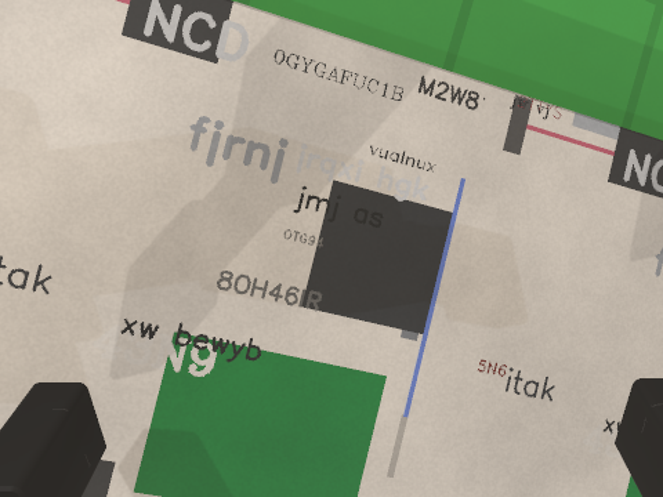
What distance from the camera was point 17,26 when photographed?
116mm

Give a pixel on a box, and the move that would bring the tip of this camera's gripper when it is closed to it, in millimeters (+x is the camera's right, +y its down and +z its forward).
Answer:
(300, 257), offset (-13, -29, 22)

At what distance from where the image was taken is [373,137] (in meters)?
0.126

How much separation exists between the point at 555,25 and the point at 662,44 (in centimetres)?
3.6

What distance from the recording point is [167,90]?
0.120 metres

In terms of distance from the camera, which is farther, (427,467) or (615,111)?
(615,111)

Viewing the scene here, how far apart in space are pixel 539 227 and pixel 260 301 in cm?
7.0

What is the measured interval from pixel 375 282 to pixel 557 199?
5.0 centimetres

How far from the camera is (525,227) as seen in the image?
0.132m

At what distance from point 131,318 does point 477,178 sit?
0.085m

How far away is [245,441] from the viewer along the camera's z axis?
0.124 metres

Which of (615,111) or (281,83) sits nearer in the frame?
(281,83)

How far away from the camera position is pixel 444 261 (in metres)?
0.129

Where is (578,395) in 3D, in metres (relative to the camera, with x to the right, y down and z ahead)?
(0.062, 0.037, 0.134)

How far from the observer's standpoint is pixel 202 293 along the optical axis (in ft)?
0.400

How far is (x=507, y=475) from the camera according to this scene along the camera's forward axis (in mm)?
132

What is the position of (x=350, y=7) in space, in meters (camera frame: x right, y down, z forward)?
(0.005, -0.067, 0.153)
